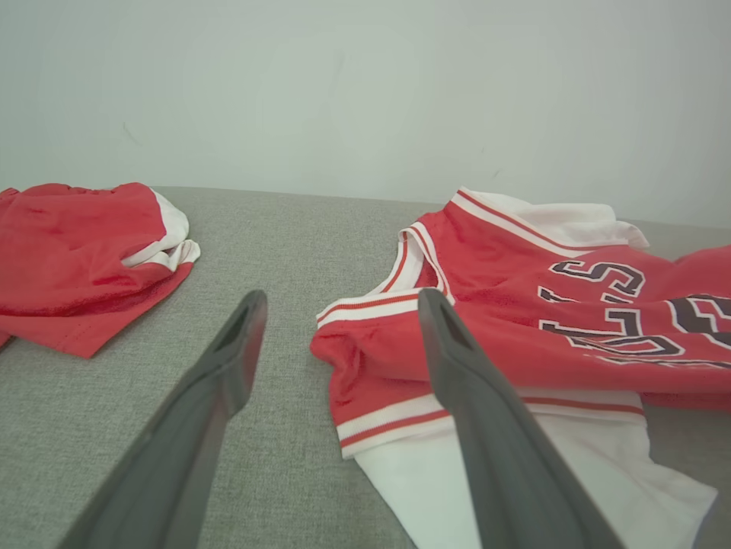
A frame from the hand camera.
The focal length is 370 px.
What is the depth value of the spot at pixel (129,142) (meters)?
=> 0.564 meters
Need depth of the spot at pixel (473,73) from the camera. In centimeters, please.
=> 55.9 centimeters
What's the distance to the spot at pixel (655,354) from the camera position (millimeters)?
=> 207 millimeters
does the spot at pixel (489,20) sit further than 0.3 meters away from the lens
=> yes
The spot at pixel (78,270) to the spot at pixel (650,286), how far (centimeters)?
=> 40.6 centimeters
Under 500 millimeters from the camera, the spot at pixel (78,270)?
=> yes
